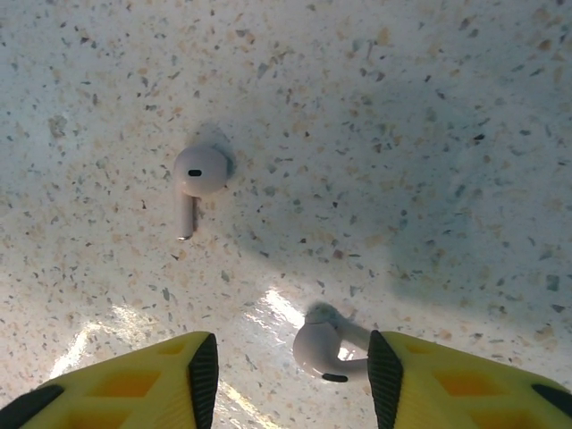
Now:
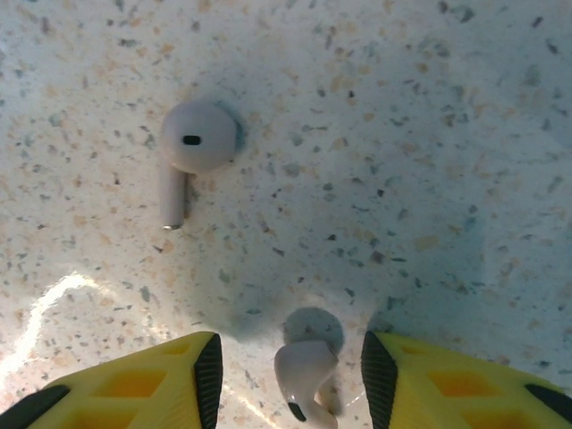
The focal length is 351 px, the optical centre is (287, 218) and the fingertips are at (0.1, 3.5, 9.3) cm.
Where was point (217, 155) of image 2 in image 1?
[214, 183]
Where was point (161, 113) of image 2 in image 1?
[174, 154]
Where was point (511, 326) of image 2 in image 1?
[447, 305]
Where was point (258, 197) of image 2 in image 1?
[247, 213]
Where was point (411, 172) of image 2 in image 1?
[355, 187]
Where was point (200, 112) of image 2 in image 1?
[201, 152]
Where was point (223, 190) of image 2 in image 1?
[221, 209]
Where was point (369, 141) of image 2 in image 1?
[323, 167]
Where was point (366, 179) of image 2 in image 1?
[324, 194]
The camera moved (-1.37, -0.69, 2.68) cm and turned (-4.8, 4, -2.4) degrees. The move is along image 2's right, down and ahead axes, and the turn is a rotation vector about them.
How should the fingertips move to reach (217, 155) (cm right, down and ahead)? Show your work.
Same point in image 1: (214, 183)
Lens distortion: small
With the camera's turn undone = (214, 183) rotated by (4.8, -4, 2.4) degrees = (189, 148)
Disparity in x = 189 − 217 = -28 px
Pixels from centre = 189 − 287 = -98 px
Depth = (focal length × move right − pixels from centre × move ahead) ÷ disparity = (351 × (-1.37) − (-98) × 2.68) ÷ (-28) = (-480.87 − (-262.64)) ÷ (-28) = -218.23 ÷ (-28) = 7.8 cm
Right of the camera = (x − centre x) × depth ÷ focal length = (217 − 287) × 7.8 ÷ 351 = -1.6 cm
Down from the camera = (y − centre y) × depth ÷ focal length = (155 − 218) × 7.8 ÷ 351 = -1.4 cm
From the fingertips = (right, down, depth) − fingertips = (-1.6, -1.4, 7.8) − (0.1, 3.5, 9.3) = (-1.7, -4.9, -1.5) cm
Between the fingers? no
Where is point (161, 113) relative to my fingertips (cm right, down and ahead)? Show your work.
Same point in image 1: (174, 154)
Lens distortion: small
With the camera's turn undone = (174, 154) rotated by (4.8, -4, 2.4) degrees = (147, 116)
Disparity in x = 147 − 161 = -14 px
Pixels from centre = 147 − 287 = -140 px
Depth = (focal length × move right − pixels from centre × move ahead) ÷ disparity = (351 × (-1.37) − (-140) × 2.68) ÷ (-14) = (-480.87 − (-375.2)) ÷ (-14) = -105.67 ÷ (-14) = 7.5 cm
Right of the camera = (x − centre x) × depth ÷ focal length = (161 − 287) × 7.5 ÷ 351 = -2.7 cm
Down from the camera = (y − centre y) × depth ÷ focal length = (113 − 218) × 7.5 ÷ 351 = -2.2 cm
From the fingertips = (right, down, depth) − fingertips = (-2.7, -2.2, 7.5) − (0.1, 3.5, 9.3) = (-2.8, -5.7, -1.8) cm
Between the fingers? no
